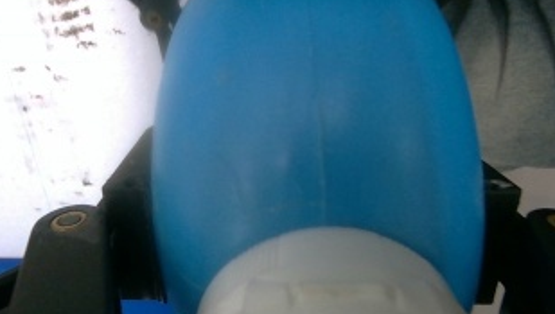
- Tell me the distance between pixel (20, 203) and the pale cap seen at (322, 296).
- About 359 mm
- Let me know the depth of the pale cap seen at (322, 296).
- About 52 mm
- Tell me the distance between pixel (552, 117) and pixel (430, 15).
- About 370 mm
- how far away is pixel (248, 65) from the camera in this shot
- About 69 mm
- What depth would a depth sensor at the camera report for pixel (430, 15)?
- About 74 mm
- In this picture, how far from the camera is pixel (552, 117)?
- About 369 mm
